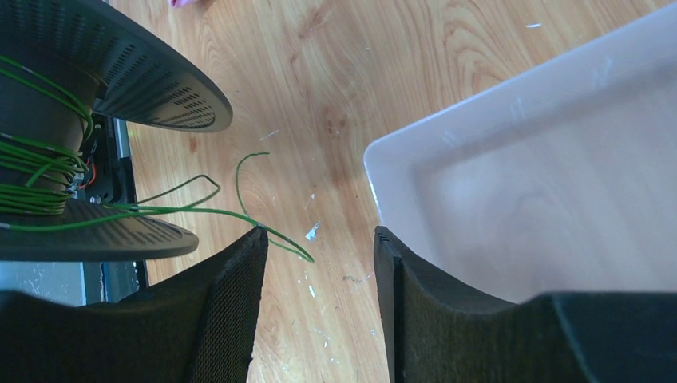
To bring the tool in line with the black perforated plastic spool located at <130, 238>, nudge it left.
